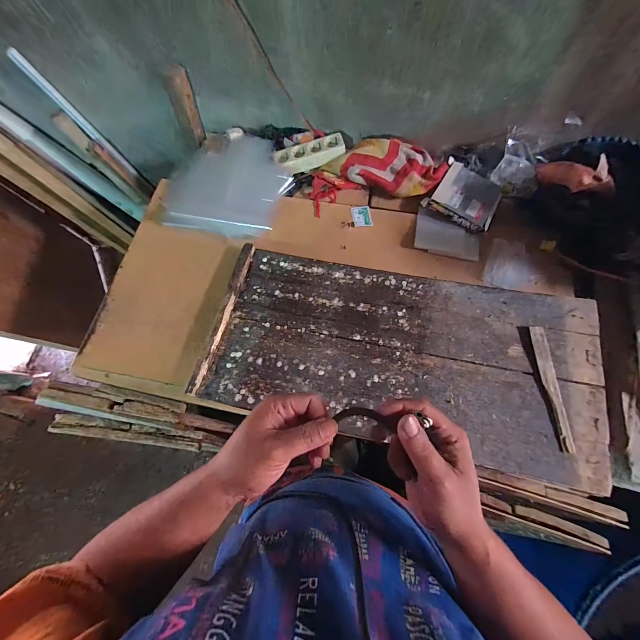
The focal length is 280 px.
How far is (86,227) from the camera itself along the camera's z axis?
1.250 m

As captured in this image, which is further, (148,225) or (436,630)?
(148,225)

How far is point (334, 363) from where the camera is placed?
0.558 metres

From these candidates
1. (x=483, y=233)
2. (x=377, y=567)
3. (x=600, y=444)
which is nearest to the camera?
(x=377, y=567)

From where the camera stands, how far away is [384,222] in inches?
27.46

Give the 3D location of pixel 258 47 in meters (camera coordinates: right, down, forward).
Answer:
(-0.133, -0.589, 0.617)

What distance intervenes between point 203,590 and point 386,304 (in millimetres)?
508

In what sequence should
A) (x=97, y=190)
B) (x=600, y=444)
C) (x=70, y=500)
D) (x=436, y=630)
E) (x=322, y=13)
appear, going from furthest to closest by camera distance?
1. (x=70, y=500)
2. (x=97, y=190)
3. (x=322, y=13)
4. (x=600, y=444)
5. (x=436, y=630)

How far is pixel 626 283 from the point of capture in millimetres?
602

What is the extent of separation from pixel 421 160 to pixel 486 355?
1.618 ft

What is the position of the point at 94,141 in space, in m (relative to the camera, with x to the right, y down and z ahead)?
(-0.741, -0.586, 0.934)

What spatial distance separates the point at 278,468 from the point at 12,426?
6.164 feet

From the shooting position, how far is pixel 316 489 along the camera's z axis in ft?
1.190

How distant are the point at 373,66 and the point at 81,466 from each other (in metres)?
1.875

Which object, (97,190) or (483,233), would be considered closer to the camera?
(483,233)

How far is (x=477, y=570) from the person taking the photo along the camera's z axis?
9.62 inches

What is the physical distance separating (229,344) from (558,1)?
0.809m

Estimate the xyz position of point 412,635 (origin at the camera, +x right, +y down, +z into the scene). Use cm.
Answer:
(7.0, 24.0, 21.7)

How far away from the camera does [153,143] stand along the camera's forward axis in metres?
1.004

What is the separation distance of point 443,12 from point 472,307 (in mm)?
534

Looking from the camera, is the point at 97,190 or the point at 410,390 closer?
the point at 410,390

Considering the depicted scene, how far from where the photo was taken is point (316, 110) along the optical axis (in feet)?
2.340

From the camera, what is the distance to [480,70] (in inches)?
22.17
